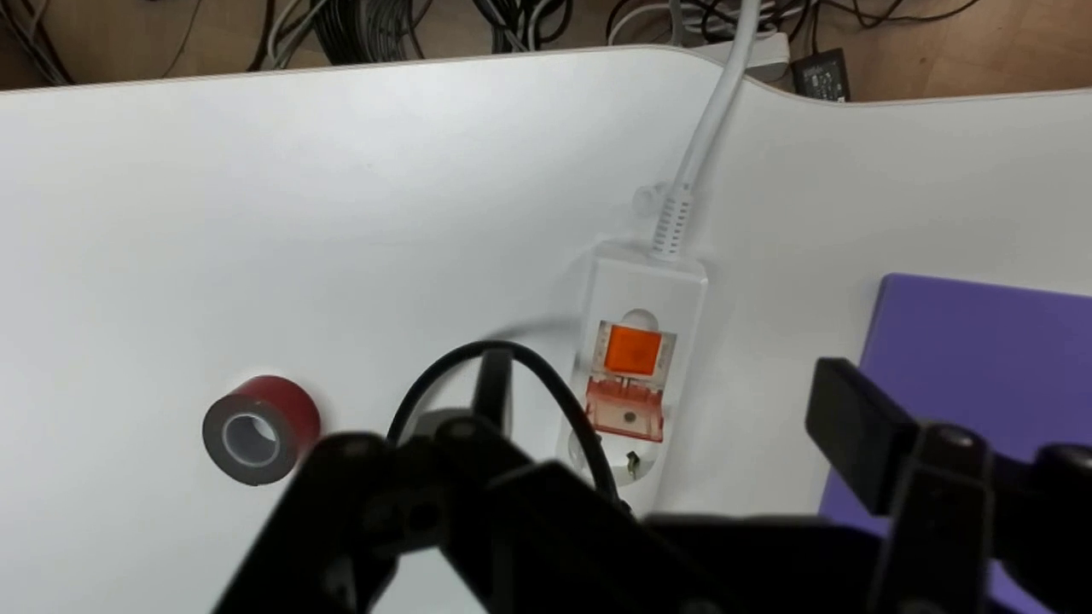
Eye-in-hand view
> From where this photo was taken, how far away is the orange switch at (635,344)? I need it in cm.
Roughly 26.9 centimetres from the viewpoint.
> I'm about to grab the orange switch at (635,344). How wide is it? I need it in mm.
Close to 22 millimetres.
